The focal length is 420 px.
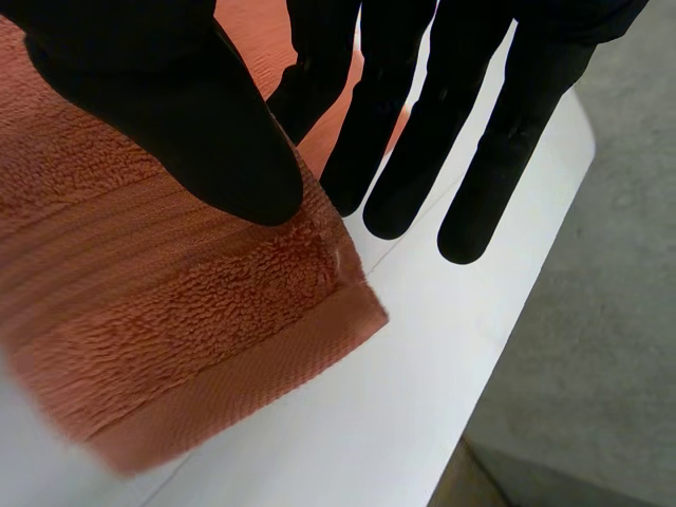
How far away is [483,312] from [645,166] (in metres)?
0.488

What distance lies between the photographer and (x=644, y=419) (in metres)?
0.852

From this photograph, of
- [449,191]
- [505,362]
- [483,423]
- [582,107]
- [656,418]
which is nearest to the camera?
[449,191]

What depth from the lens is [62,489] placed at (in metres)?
0.150

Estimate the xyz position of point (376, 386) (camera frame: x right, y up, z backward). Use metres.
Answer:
(0.025, -0.079, -0.242)

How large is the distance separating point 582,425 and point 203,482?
1.059 m

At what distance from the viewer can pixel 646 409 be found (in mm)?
835

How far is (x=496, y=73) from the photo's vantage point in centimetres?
44.1

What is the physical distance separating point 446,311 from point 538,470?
3.724 feet

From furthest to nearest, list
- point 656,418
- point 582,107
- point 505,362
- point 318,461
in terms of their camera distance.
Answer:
point 505,362 → point 656,418 → point 582,107 → point 318,461

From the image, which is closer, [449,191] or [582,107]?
[449,191]

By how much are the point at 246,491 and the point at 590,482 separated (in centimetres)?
120.5

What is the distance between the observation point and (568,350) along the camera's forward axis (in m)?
0.873

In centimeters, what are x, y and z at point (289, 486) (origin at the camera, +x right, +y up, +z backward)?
(-2.1, -11.1, -19.5)

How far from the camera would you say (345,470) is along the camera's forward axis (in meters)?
0.216

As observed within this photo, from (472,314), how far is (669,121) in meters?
0.497

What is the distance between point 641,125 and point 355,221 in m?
0.564

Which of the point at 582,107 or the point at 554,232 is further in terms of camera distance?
the point at 582,107

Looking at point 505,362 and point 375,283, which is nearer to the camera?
point 375,283

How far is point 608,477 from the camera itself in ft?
3.284

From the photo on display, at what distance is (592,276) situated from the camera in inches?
29.79

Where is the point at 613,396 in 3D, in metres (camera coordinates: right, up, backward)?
(0.588, -0.309, -0.869)

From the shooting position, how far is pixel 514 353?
0.970 m
